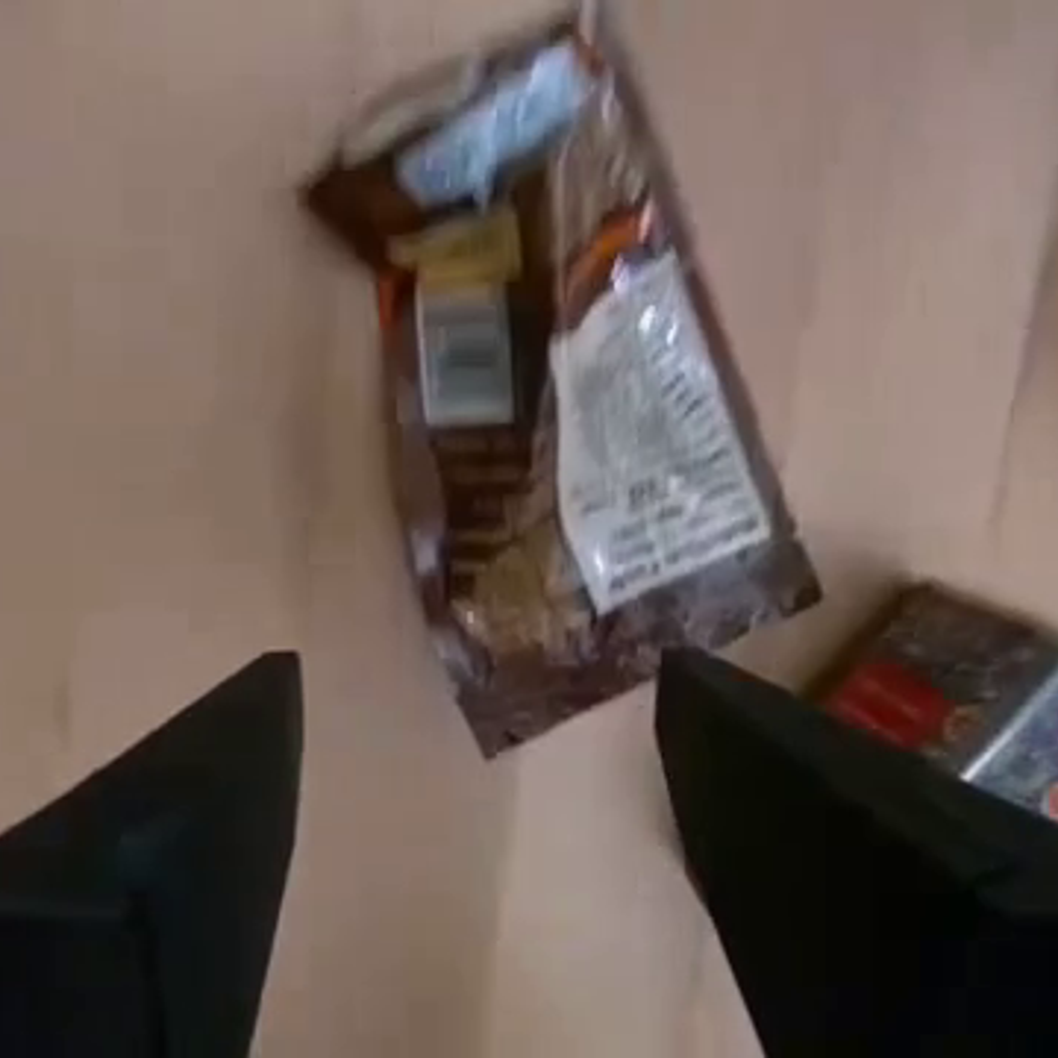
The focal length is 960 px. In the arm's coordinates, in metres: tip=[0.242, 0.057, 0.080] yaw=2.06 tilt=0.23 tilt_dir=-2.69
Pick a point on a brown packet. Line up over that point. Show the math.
Brown packet: pixel (565, 383)
Going straight down, the gripper lands at: (442, 569)
Error right in the image ≈ 0.023 m
Error up in the image ≈ 0.037 m
Image right, in the arm's axes = (cos(yaw), sin(yaw)) = (cos(2.06), sin(2.06)) = (-0.470, 0.883)
Image up, in the arm's axes = (-sin(yaw), cos(yaw)) = (-0.883, -0.470)
Move = error right × image right + error up × image up = 0.023 × (-0.470, 0.883) + 0.037 × (-0.883, -0.470) = (-0.043, 0.003) m
New position = tip + move = (0.242, 0.057) + (-0.043, 0.003) = (0.199, 0.060) m
Length of the move = √((-0.043)² + 0.003²) = 0.043 m
Already lined up (within 0.02 m)? 0.043 ≥ 0.02, so no
